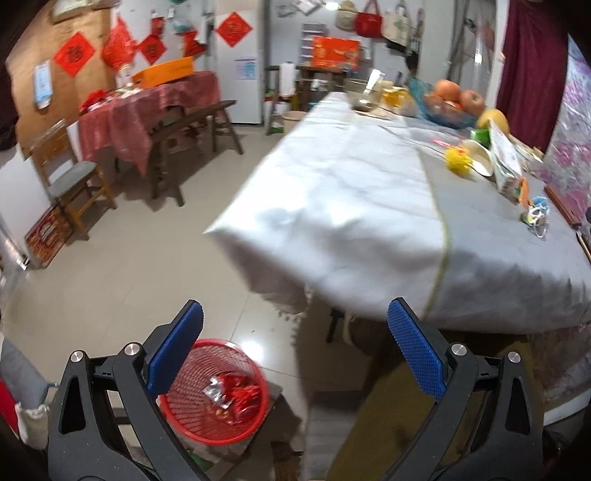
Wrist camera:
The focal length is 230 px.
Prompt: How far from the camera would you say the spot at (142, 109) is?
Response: About 90.5 centimetres

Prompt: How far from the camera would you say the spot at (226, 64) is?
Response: About 187.0 centimetres

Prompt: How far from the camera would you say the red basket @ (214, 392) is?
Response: About 39.0 centimetres

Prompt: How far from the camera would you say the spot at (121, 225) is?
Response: About 120.1 centimetres

